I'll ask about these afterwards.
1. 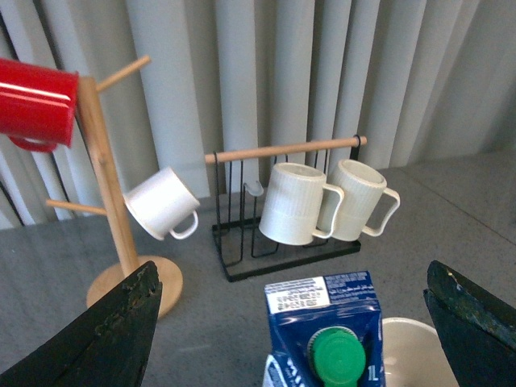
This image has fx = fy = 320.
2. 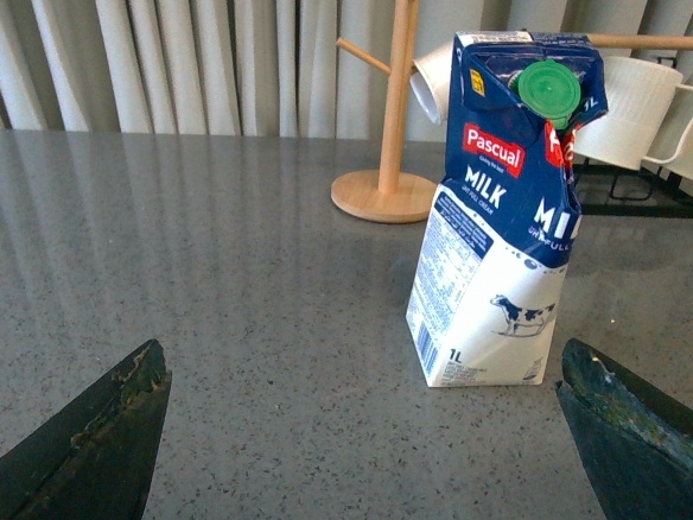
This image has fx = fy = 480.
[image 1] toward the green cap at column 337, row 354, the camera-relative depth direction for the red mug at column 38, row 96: closer
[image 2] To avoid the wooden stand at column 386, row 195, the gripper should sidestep left.
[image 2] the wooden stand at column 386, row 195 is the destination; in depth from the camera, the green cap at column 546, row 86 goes farther
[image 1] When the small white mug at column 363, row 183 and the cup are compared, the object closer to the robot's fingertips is the cup.
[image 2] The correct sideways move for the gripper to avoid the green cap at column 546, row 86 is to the left.
